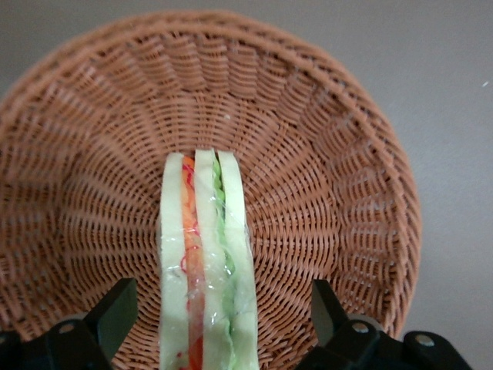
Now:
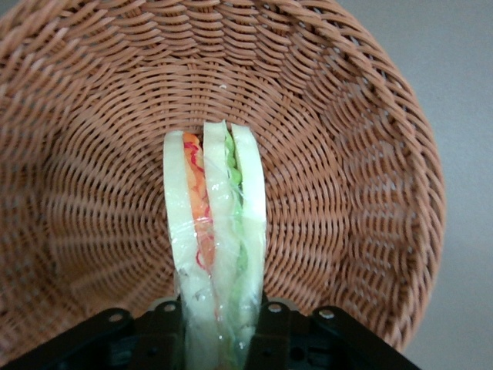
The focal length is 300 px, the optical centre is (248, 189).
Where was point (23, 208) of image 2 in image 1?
[43, 223]
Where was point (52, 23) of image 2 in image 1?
[84, 64]
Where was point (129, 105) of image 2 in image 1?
[143, 132]
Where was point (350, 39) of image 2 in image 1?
[338, 82]
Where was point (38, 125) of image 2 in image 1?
[61, 148]
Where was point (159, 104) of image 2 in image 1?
[170, 131]
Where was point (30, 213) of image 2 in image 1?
[49, 228]
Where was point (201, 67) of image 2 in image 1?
[208, 100]
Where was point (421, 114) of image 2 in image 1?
[399, 145]
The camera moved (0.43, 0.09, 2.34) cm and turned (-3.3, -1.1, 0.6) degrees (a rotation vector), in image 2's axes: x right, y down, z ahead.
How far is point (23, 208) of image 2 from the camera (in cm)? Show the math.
In image 1: (43, 223)
Lens distortion: small
With the camera's turn undone = (43, 223) rotated by (3.3, 1.1, -0.6) degrees = (53, 207)
Disparity in x = 53 - 23 = 30 px
Pixels from centre = 53 - 248 = -195 px
Depth = (focal length * move right - pixels from centre * move ahead) / disparity = (300 * 0.43 - (-195) * 2.34) / 30 = (129 - (-456.3)) / 30 = 585.3 / 30 = 19.5 cm
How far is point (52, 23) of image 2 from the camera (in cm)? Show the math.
In image 1: (84, 64)
Lens distortion: small
With the camera's turn undone = (84, 64) rotated by (3.3, 1.1, -0.6) degrees = (86, 46)
Disparity in x = 86 - 52 = 34 px
Pixels from centre = 86 - 248 = -162 px
Depth = (focal length * move right - pixels from centre * move ahead) / disparity = (300 * 0.43 - (-162) * 2.34) / 34 = (129 - (-379.08)) / 34 = 508.08 / 34 = 14.9 cm
